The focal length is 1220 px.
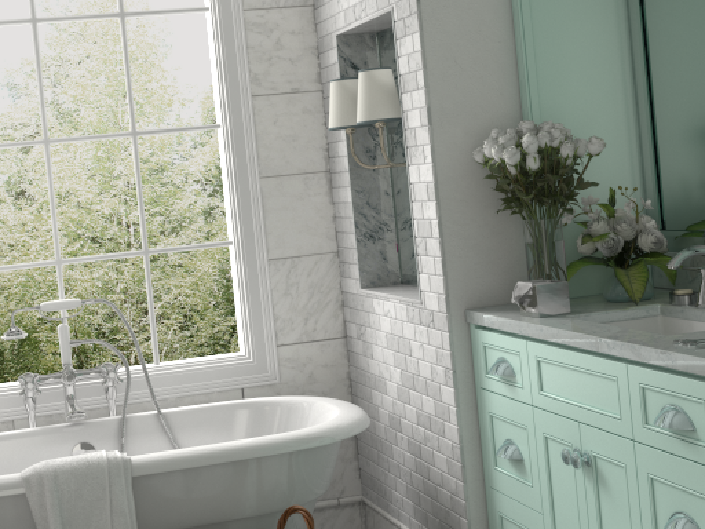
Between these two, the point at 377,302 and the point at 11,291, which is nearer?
the point at 377,302

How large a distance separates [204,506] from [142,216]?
4.81ft

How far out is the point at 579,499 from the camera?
12.4 feet

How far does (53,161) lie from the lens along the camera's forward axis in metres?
10.0

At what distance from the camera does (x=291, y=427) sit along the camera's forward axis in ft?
16.5

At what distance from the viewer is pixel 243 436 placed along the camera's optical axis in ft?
16.7

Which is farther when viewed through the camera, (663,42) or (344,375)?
(344,375)

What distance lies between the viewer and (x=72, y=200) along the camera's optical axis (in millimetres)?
10112

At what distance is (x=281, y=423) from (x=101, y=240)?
5530 millimetres

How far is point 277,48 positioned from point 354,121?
671 millimetres

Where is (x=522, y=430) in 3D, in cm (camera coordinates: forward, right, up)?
(410, 55, -54)

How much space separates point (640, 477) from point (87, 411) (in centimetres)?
261

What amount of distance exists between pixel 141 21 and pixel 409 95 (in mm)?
6267

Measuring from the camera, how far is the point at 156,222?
10350 millimetres

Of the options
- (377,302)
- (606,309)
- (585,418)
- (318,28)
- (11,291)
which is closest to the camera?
(585,418)

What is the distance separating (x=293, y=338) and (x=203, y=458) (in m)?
1.31

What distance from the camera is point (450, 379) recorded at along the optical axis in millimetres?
4421

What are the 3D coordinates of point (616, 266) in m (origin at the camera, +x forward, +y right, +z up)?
(4.26, 0.89, 0.00)

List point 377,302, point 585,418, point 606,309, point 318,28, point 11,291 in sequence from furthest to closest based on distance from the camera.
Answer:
point 11,291 → point 318,28 → point 377,302 → point 606,309 → point 585,418

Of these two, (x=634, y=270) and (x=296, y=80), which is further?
(x=296, y=80)

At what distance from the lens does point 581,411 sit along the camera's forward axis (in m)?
3.69

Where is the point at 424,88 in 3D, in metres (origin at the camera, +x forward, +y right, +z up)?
(4.33, 0.25, 0.62)

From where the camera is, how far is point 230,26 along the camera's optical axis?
5316mm
